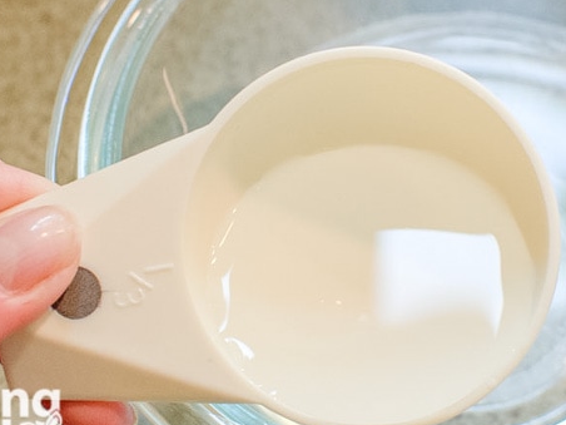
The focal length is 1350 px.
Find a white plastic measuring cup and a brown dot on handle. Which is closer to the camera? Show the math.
White plastic measuring cup: at (312, 255), depth ≈ 22.7 cm
Brown dot on handle: at (80, 296), depth ≈ 20.6 cm
Depths: 20.6 < 22.7
Closer to the camera: brown dot on handle
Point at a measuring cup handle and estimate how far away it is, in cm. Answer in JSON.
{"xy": [127, 293], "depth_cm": 20.5}
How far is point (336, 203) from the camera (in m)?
0.231
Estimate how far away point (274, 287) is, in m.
0.224
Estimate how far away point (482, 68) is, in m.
0.296
